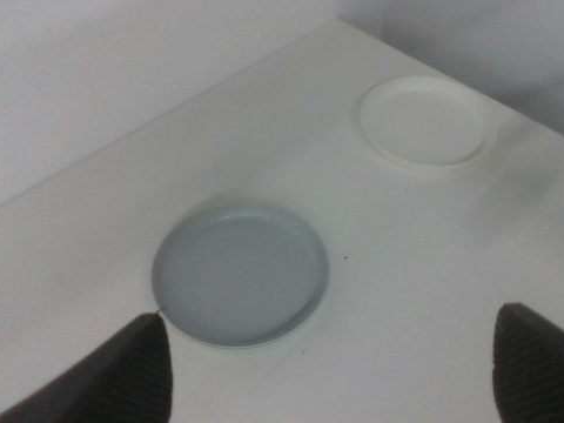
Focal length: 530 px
Distance of the point at <349, 227> from the lens? [cm] Reply in plain English.
It's roughly 62.9 centimetres from the lens.

Camera-wise, the point at <337, 61> or the point at <4, 44>, which is closer? Reply in plain English.
That would be the point at <4, 44>.

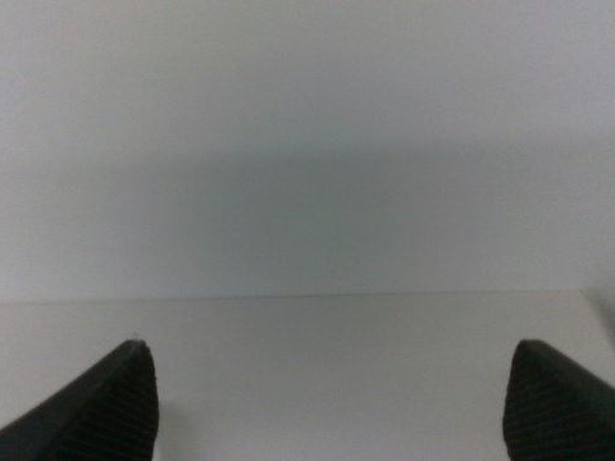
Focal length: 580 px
Distance of the point at <528, 266> from the lens? [cm] Reply in plain English.
It's roughly 61.6 centimetres from the lens.

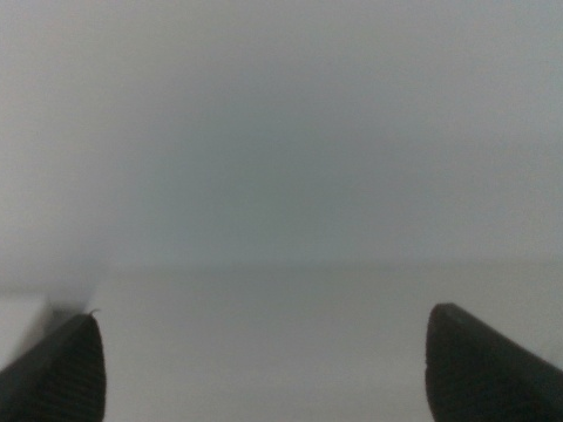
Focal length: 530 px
Distance of the point at <190, 88> from the lens? [cm] Reply in plain English.
It's roughly 60.8 centimetres from the lens.

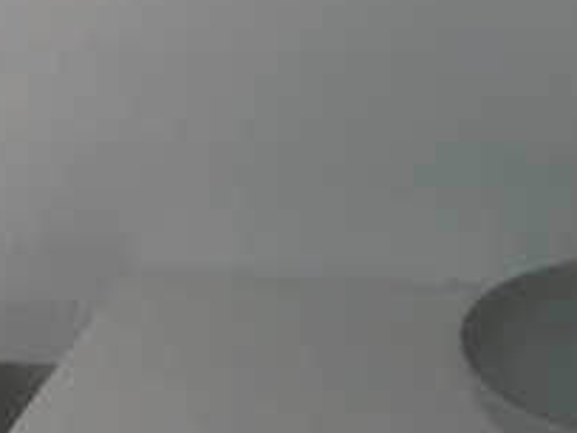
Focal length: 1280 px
Distance of the point at <439, 321> from the lens? [cm] Reply in plain English.
It's roughly 62.1 centimetres from the lens.

